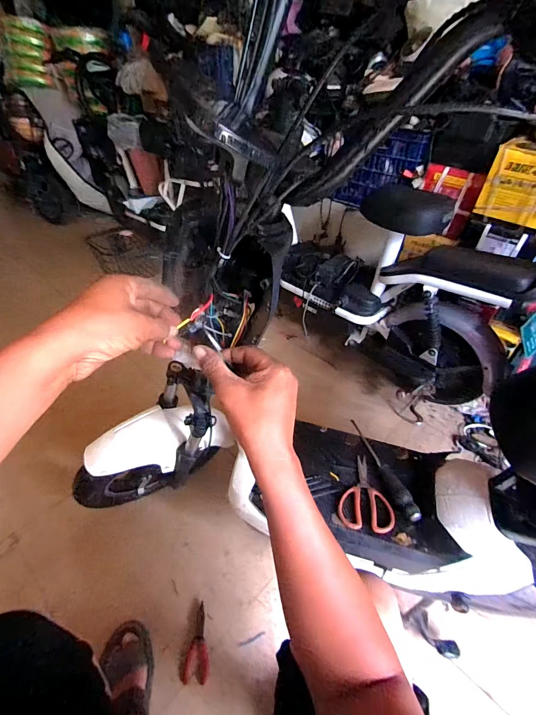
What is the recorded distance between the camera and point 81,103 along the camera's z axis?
78.41 inches

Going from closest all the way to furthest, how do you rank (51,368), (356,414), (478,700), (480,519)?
(51,368)
(480,519)
(478,700)
(356,414)

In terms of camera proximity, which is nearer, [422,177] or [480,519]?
[480,519]

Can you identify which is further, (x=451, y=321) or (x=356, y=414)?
(x=356, y=414)

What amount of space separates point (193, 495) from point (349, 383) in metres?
0.745

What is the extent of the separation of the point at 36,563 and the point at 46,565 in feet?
0.098

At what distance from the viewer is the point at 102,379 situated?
123.4 cm

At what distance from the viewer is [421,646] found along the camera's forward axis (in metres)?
0.792

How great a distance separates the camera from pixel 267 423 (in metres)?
0.344

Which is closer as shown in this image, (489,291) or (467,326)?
(489,291)

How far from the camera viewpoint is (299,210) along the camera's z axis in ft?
4.724

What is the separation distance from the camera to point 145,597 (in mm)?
835

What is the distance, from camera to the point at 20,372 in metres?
0.249

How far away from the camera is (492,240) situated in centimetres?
104.4

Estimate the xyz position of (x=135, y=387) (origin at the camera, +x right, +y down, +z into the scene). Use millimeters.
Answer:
(-535, 122, 1338)

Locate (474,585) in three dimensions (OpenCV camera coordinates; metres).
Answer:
(0.363, 0.401, 0.584)

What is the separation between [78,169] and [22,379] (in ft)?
8.690

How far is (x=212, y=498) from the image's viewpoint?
97.7 cm

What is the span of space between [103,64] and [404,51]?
154.4cm

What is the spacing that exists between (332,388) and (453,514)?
808 millimetres

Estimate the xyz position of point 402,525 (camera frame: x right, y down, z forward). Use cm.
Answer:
(25.6, 31.9, 63.2)

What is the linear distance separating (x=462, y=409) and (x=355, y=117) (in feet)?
3.827

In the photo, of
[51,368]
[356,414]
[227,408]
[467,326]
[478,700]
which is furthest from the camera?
[356,414]
